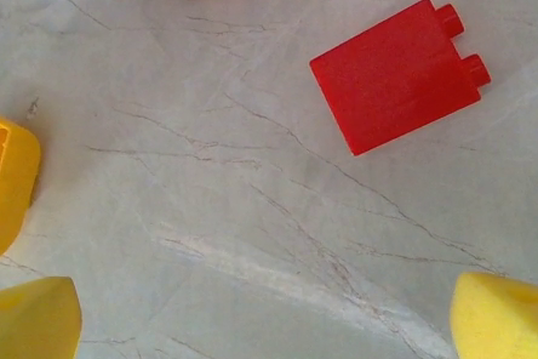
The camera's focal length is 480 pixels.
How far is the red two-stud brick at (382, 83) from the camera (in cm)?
13.1
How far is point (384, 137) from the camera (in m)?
0.14
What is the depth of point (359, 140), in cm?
13.8
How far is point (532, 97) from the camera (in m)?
0.13
